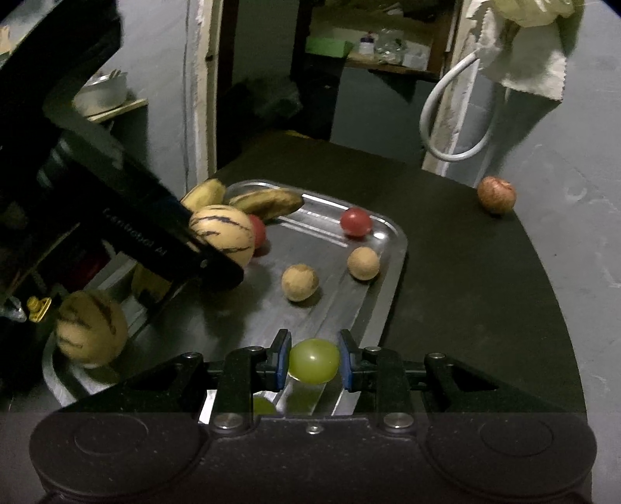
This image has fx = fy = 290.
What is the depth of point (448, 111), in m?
0.616
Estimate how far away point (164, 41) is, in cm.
62.3
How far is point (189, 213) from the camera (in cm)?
20.5
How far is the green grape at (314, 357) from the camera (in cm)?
14.5
